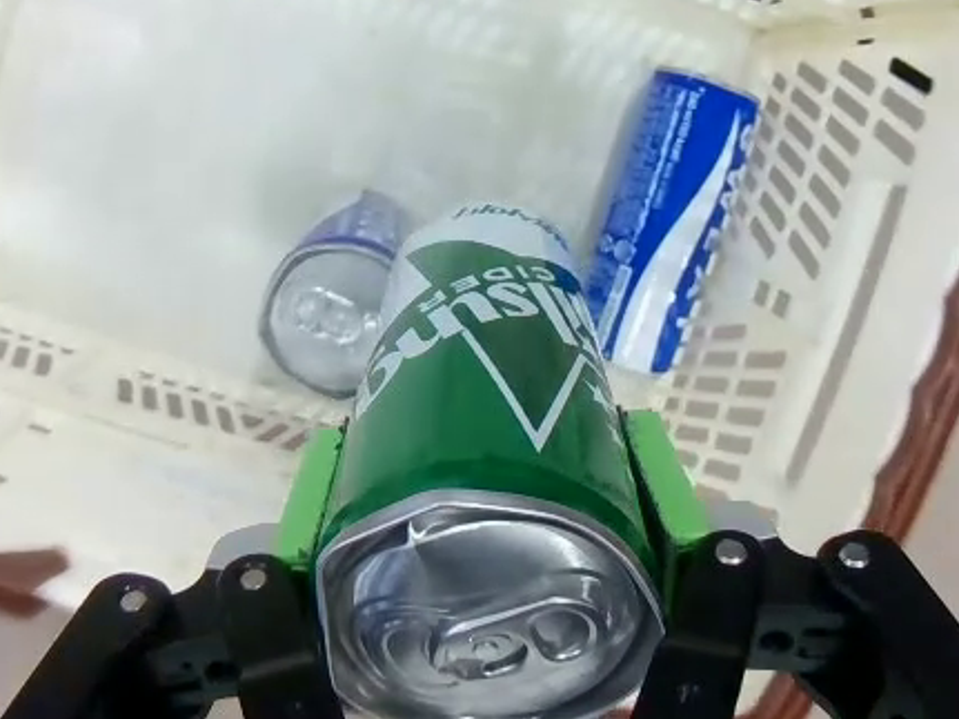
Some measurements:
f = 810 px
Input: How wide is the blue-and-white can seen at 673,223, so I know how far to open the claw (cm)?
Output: 5.0 cm
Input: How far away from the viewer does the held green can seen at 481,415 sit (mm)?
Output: 119 mm
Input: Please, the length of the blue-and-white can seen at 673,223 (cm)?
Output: 12.6 cm
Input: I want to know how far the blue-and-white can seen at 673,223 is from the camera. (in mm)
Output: 333 mm
